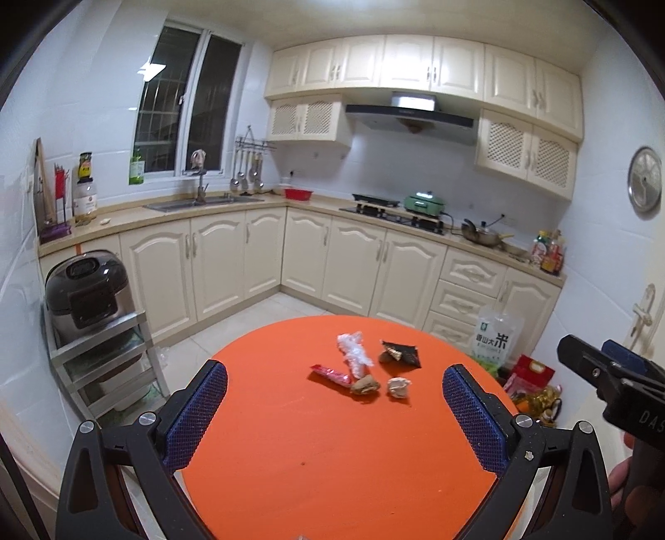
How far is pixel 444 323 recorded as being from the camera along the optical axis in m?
1.830

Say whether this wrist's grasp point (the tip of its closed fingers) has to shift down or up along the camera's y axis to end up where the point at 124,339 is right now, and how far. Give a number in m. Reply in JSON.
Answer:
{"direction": "down", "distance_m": 0.151}

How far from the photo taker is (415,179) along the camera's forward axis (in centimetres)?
211.8

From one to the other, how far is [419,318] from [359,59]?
2210mm

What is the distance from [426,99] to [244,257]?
72.67 inches

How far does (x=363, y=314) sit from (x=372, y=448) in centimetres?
185.1

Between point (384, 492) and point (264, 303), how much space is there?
2.038m

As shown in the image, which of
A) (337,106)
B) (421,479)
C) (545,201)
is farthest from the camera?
(337,106)

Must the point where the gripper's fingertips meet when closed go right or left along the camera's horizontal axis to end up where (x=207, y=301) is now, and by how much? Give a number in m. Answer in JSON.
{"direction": "left", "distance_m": 0.889}

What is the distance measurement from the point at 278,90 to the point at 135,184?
160.5 cm

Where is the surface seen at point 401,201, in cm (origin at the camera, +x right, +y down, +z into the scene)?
(56.7, -78.1, 222.8)

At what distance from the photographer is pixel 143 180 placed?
1459 mm

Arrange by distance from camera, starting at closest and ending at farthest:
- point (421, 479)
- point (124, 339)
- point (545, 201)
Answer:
point (421, 479) → point (124, 339) → point (545, 201)

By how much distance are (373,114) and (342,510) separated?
7.256 feet

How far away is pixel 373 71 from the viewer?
64.19 inches

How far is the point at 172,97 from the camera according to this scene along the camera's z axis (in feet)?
4.902

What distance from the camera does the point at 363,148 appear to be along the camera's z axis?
2.260 metres

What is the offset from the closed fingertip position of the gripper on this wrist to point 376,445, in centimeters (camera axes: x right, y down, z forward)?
(4.9, 15.3, 15.5)

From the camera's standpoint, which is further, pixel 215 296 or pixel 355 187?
pixel 355 187

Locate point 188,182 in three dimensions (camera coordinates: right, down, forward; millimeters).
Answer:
(-1191, -867, 1814)

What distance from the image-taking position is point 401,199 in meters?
2.217

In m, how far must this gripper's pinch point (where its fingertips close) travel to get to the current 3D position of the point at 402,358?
0.337

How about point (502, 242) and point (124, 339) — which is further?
point (502, 242)

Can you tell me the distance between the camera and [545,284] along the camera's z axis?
1313 mm

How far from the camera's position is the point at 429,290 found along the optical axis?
1824 millimetres

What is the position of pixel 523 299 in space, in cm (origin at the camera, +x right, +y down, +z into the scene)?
(122.9, 6.1, 146.0)

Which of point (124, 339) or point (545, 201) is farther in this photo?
point (545, 201)
